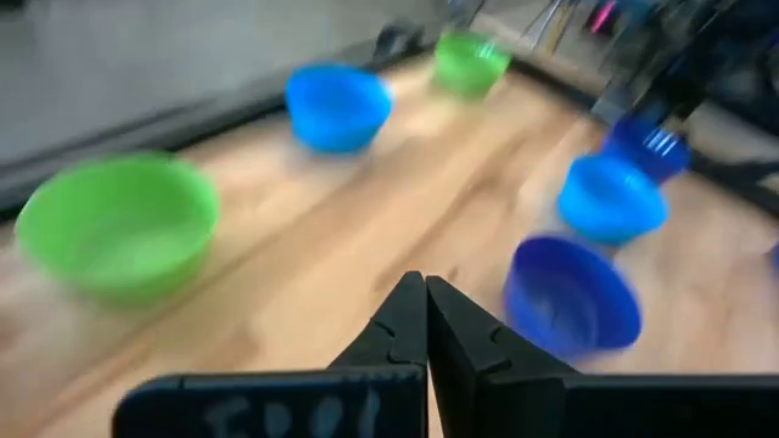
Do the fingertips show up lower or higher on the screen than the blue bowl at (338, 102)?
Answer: lower
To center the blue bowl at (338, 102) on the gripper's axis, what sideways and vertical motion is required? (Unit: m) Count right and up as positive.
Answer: -0.071, 0.031
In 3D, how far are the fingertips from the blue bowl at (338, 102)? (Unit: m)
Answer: 0.364
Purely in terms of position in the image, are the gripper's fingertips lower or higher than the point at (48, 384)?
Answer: higher
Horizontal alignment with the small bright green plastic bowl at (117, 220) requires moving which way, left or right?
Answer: left
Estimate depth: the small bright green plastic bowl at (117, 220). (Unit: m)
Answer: 0.295
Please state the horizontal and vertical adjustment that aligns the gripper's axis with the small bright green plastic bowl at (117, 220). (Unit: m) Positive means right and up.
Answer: -0.219, -0.044
